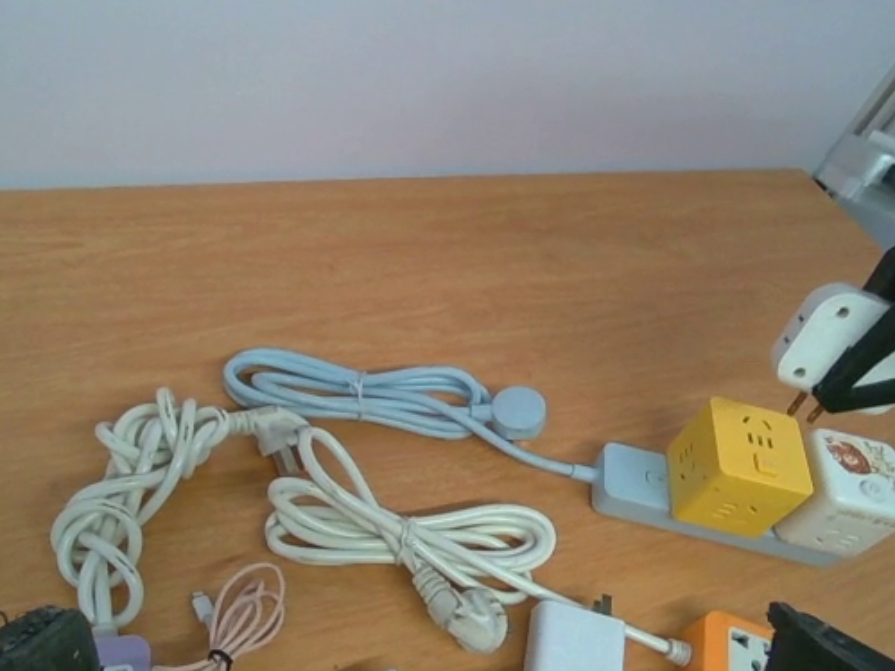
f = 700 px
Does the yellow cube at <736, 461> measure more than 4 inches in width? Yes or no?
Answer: No
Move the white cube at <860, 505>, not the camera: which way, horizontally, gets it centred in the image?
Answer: Left
